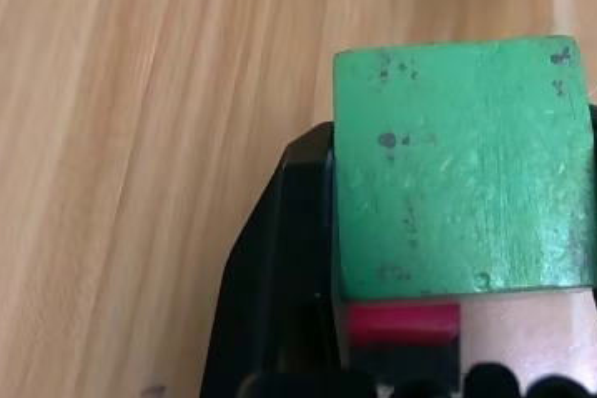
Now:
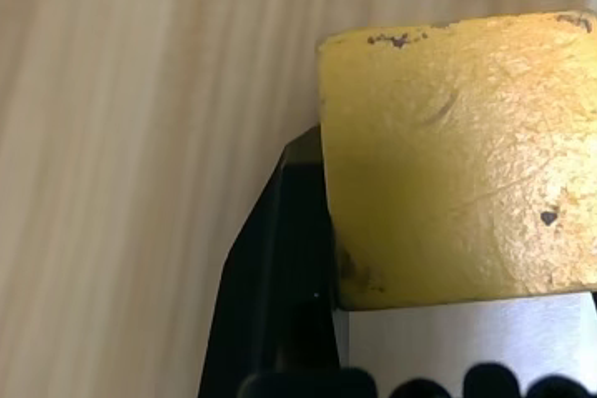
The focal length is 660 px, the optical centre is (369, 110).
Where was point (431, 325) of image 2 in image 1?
out of view
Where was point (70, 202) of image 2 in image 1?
out of view
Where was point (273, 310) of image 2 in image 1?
on the gripper
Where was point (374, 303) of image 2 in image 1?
on the gripper
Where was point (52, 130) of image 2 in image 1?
out of view
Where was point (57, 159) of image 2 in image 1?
out of view
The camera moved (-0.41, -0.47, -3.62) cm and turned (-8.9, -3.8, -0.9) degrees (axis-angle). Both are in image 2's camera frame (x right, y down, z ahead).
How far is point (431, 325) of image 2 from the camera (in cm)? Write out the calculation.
Match in image 1: out of view, so can't triangulate
Depth ~ 21.9 cm
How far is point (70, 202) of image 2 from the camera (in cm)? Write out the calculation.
Match in image 1: out of view, so can't triangulate
Depth ~ 24.1 cm
